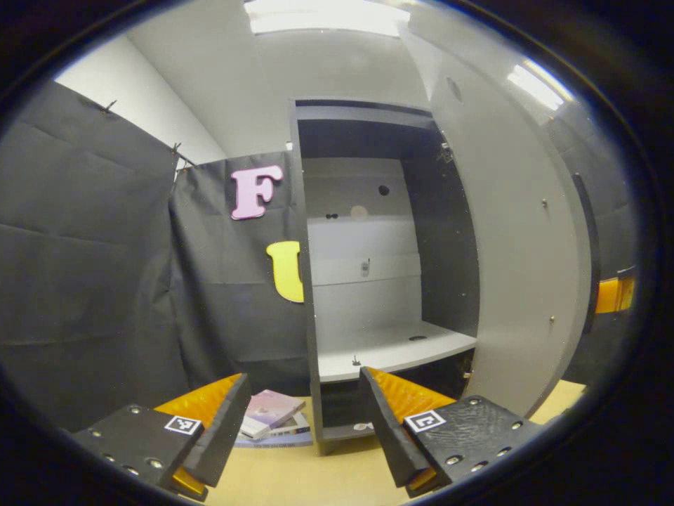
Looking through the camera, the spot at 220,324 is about 0.758m away.
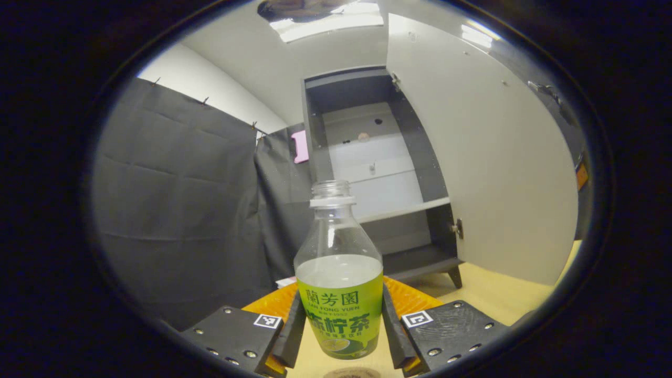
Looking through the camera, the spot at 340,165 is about 0.409m away.
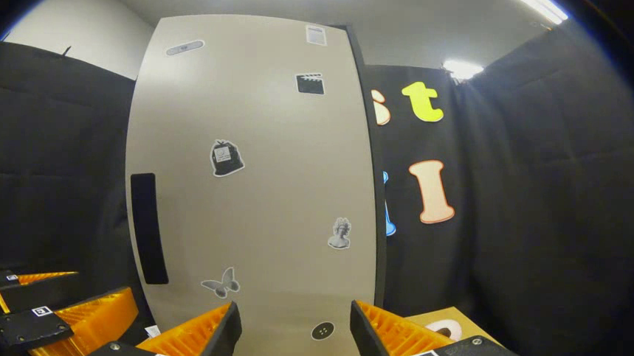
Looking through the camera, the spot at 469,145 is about 0.927m away.
